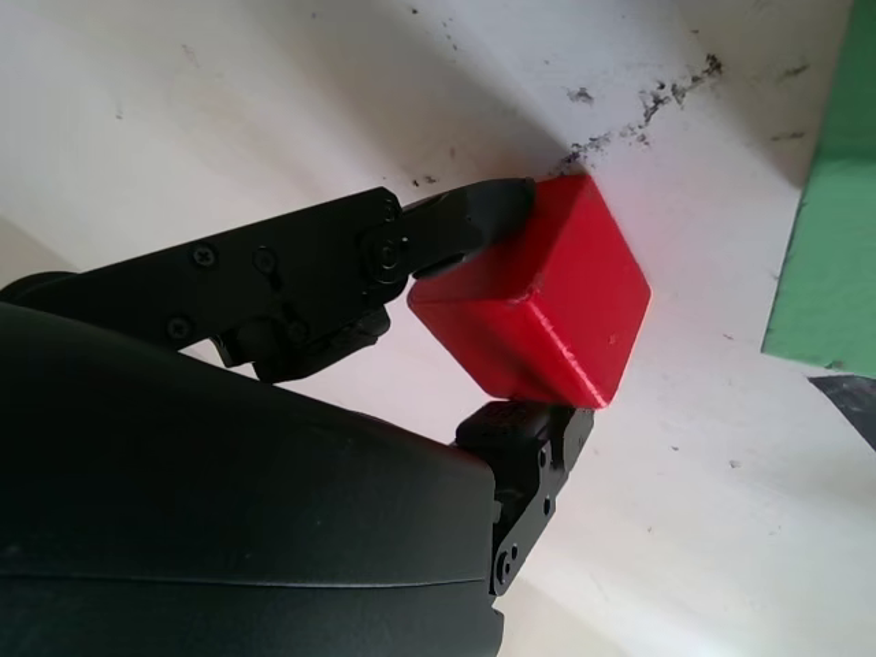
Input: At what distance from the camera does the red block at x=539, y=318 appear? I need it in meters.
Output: 0.126m
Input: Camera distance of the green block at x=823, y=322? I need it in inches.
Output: 3.5in
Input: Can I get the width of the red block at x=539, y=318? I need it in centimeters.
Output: 5.9cm
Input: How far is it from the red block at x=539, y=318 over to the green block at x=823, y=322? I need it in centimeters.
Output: 5.5cm
